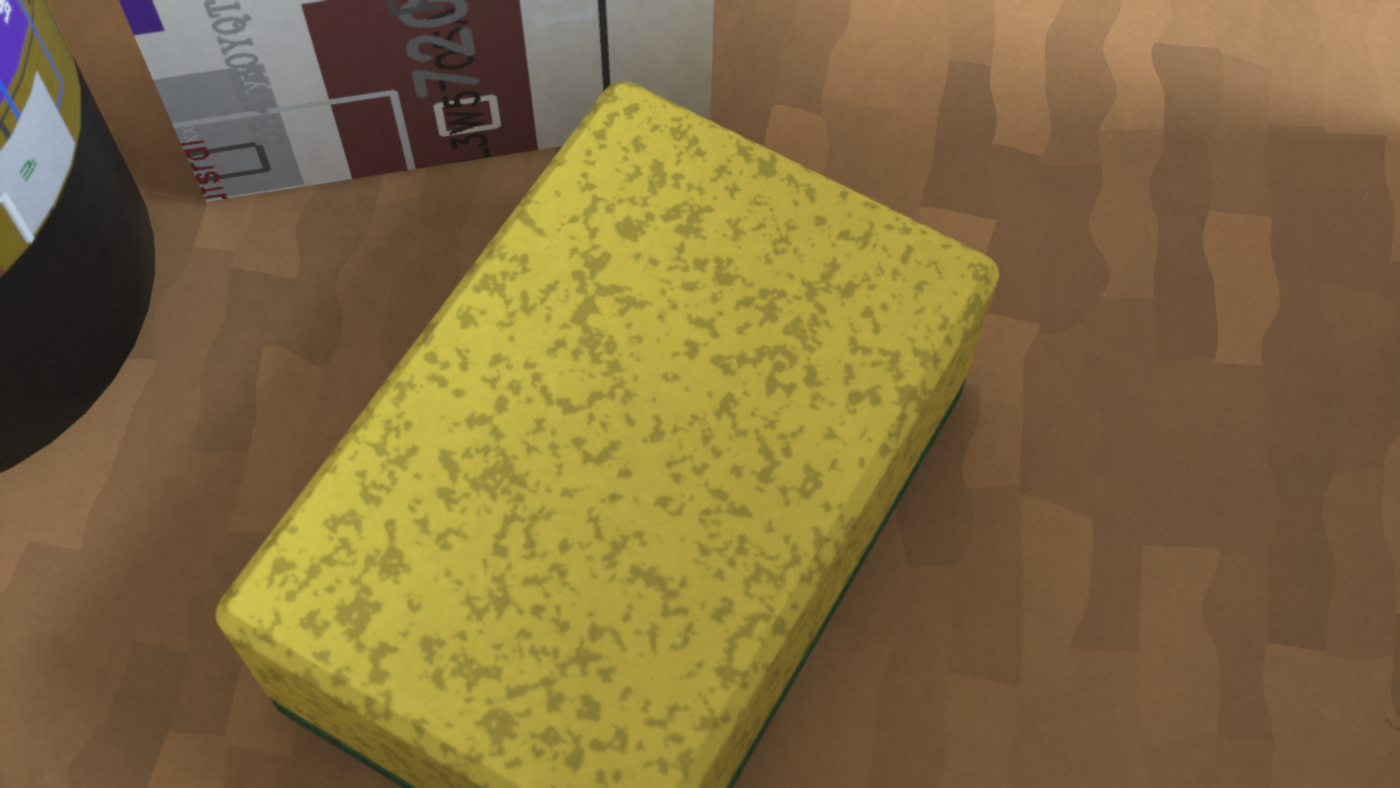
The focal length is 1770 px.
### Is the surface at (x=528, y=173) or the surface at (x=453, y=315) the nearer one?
surface at (x=453, y=315)

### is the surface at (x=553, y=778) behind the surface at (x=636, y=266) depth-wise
Nope.

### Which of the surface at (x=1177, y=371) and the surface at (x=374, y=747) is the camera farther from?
surface at (x=1177, y=371)

